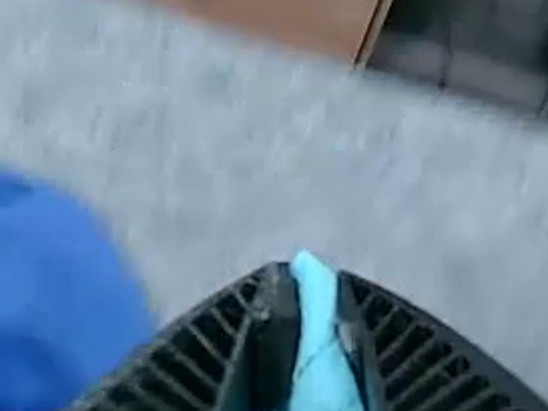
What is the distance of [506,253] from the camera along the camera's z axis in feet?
0.90

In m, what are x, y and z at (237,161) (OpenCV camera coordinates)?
(-0.011, -0.014, 0.283)

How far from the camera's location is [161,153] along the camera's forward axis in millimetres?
281

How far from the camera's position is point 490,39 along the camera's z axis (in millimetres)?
1200

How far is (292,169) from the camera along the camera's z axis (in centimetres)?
28.3

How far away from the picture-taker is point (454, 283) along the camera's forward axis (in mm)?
267

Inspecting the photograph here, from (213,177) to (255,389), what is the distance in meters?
0.16

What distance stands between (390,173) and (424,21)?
38.13 inches

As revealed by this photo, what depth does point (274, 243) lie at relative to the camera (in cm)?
26.9

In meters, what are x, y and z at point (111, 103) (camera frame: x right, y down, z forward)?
(-0.051, -0.032, 0.288)

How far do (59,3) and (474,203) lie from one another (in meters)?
0.15

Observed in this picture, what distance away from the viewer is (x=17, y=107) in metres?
0.28

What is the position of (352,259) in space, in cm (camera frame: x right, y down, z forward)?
(2.3, 1.6, 26.8)

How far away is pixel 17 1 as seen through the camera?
0.31 m

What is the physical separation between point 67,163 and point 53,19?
0.06m

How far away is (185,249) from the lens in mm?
265
